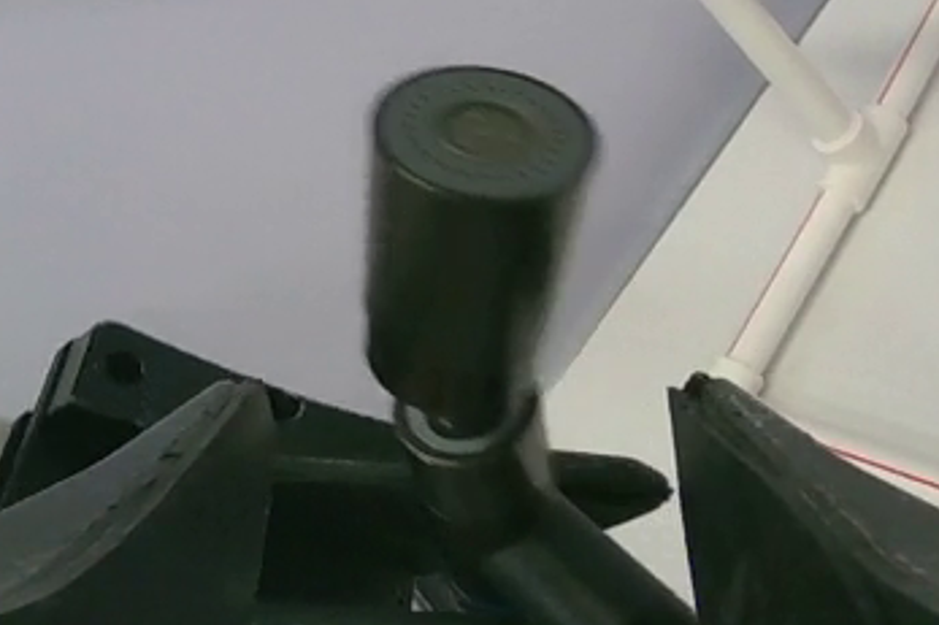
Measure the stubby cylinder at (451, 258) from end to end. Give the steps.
Real span ≈ 4.9 cm
Edge pixels: (412, 405), (502, 71)
Span in pixels = √((502 - 412)² + (405 - 71)²) = 346 px
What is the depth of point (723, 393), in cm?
13.4
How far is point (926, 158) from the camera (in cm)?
66.0
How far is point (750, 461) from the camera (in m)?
0.11
